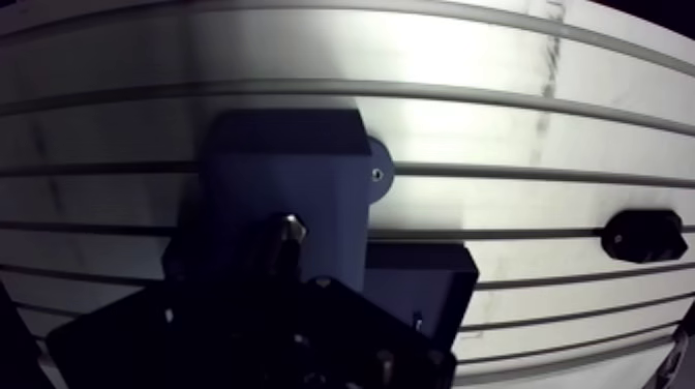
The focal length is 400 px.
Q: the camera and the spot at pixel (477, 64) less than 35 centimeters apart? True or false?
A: true
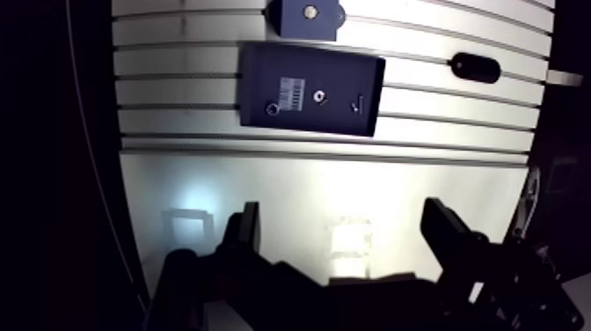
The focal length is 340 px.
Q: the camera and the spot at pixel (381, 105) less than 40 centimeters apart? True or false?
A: false
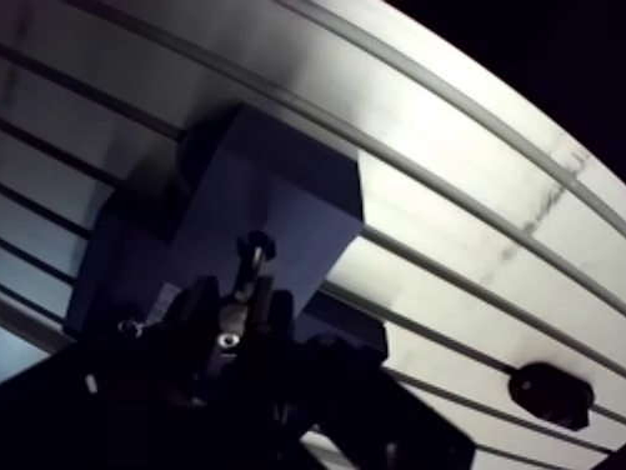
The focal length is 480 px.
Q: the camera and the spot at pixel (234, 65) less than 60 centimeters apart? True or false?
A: true
